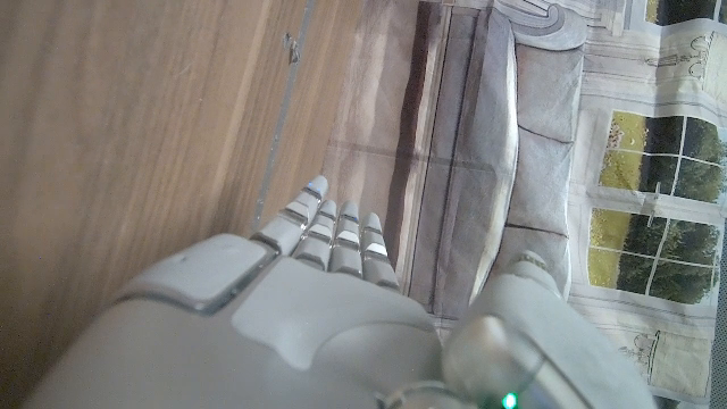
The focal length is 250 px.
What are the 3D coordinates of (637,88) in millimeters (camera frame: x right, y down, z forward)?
(567, -244, 532)

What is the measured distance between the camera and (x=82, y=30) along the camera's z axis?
85 millimetres

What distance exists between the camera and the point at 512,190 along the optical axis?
49.9cm

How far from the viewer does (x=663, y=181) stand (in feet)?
1.656

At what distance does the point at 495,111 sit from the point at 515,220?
203 millimetres

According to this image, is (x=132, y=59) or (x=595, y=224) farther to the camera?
(x=595, y=224)

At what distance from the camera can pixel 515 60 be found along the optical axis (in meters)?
0.520

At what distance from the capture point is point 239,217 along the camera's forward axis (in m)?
0.224

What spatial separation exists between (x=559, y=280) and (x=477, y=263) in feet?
0.518

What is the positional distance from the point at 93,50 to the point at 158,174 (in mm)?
53

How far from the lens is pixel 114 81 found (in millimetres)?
98

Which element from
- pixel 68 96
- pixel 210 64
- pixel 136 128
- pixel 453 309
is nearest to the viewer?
pixel 68 96

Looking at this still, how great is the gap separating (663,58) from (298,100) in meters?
0.757

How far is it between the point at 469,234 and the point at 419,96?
11.13 inches

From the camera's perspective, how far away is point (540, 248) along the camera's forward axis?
0.499m

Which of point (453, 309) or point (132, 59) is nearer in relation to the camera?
point (132, 59)

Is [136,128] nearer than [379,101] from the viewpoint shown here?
Yes

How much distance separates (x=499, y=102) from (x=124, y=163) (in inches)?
22.18

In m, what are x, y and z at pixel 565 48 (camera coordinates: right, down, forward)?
(0.422, -0.327, 0.541)

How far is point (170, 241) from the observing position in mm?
148

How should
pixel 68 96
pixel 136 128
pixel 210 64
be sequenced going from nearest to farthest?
pixel 68 96 → pixel 136 128 → pixel 210 64

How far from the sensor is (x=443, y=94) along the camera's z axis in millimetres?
513

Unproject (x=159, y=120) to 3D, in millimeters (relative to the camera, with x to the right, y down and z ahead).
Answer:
(-101, -41, 122)
